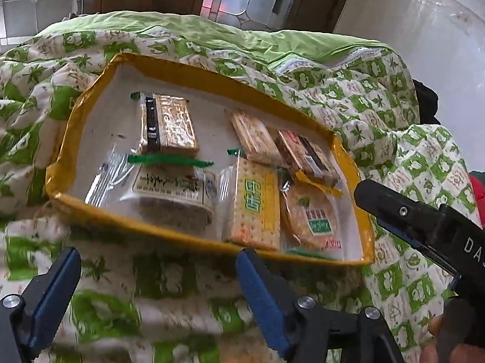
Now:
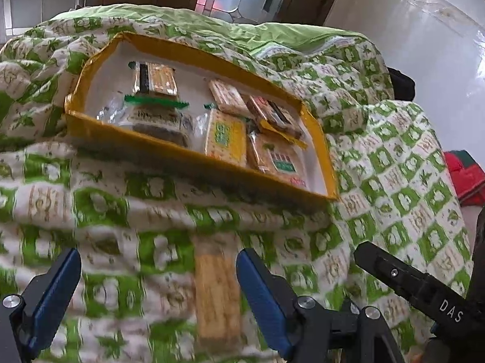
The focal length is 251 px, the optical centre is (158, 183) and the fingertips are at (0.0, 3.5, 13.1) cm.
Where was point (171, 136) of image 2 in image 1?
[192, 214]
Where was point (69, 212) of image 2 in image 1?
[68, 324]
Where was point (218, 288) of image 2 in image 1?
out of view
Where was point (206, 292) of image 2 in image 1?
out of view
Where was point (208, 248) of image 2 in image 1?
[235, 351]
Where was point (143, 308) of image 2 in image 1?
out of view
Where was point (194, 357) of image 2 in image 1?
out of view
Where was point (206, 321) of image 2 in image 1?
out of view
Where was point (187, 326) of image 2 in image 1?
out of view
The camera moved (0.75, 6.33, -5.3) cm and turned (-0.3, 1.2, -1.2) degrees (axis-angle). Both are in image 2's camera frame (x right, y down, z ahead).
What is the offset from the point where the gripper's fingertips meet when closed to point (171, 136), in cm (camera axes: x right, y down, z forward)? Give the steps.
Same point in image 1: (192, 214)
Lens distortion: small
Without the rotation = (192, 214) rotated by (0.3, -1.2, 1.2) degrees = (186, 213)
Parallax in y = 213 − 136 = 77 px
Pixels from centre = 213 − 183 = 30 px
Depth = (focal length × move down − pixels from centre × move ahead) ÷ parallax = (251 × 6.33 − 30 × (-5.3)) ÷ 77 = (1588.83 − (-159)) ÷ 77 = 1747.83 ÷ 77 = 22.7 cm
Right of the camera = (x − centre x) × depth ÷ focal length = (171 − 158) × 22.7 ÷ 251 = 1.2 cm
Down from the camera = (y − centre y) × depth ÷ focal length = (136 − 183) × 22.7 ÷ 251 = -4.3 cm
From the fingertips = (right, down, depth) − fingertips = (1.2, -4.3, 22.7) − (0.0, 3.5, 13.1) = (1.2, -7.8, 9.6) cm
Between the fingers? no
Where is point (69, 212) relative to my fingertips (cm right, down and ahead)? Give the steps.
Same point in image 1: (68, 324)
Lens distortion: too large to triangulate
Depth by eye ≈ 18.3 cm
Right of the camera ≈ -6.8 cm
Down from the camera ≈ 2.2 cm
From the fingertips = (right, down, depth) − fingertips = (-6.8, 2.2, 18.3) − (0.0, 3.5, 13.1) = (-6.8, -1.3, 5.2) cm
Between the fingers? no
